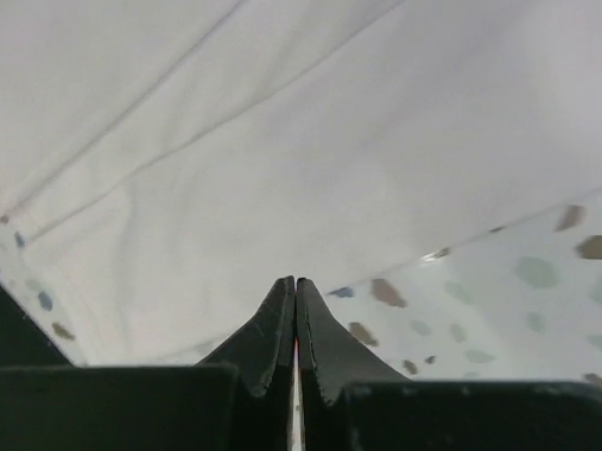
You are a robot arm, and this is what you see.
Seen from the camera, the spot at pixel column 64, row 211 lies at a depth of 278mm.
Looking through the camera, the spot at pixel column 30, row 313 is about 331mm away.
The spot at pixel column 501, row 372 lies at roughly 235mm from the camera.
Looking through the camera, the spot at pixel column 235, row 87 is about 213mm away.
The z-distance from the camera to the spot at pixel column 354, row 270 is 235mm.
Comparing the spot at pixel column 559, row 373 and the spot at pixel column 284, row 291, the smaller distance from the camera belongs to the spot at pixel column 284, row 291.
